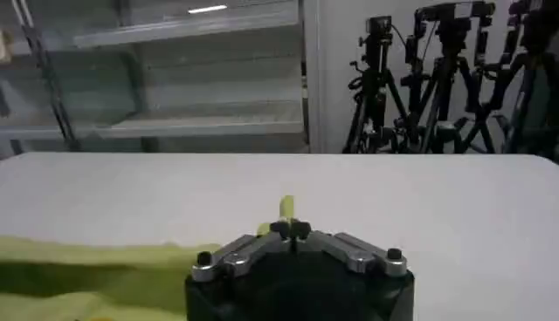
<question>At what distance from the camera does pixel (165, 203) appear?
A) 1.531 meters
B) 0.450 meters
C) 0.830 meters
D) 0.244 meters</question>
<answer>B</answer>
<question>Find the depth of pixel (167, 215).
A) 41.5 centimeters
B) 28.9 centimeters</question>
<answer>A</answer>
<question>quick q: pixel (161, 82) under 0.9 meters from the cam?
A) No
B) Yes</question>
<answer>A</answer>
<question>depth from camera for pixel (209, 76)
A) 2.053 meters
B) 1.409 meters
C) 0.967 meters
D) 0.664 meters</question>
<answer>B</answer>
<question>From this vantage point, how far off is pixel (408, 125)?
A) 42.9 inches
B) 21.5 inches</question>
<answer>A</answer>
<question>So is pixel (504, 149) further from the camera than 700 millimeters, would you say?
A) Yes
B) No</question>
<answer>A</answer>
